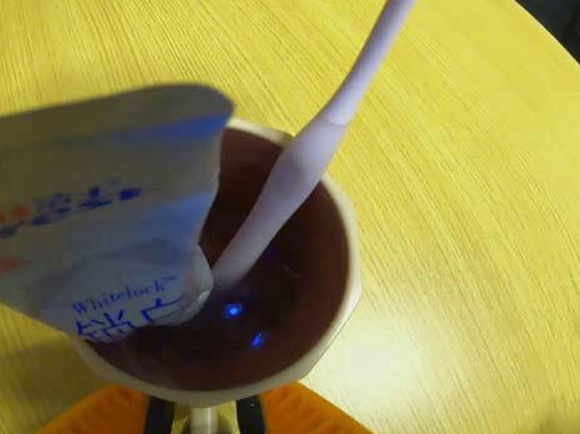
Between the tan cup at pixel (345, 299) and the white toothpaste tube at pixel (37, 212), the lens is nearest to the white toothpaste tube.
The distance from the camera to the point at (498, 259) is 9.3in.
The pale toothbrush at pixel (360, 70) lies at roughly 3.2in from the camera.
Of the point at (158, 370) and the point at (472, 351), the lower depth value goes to the point at (158, 370).
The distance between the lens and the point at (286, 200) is 3.9in.
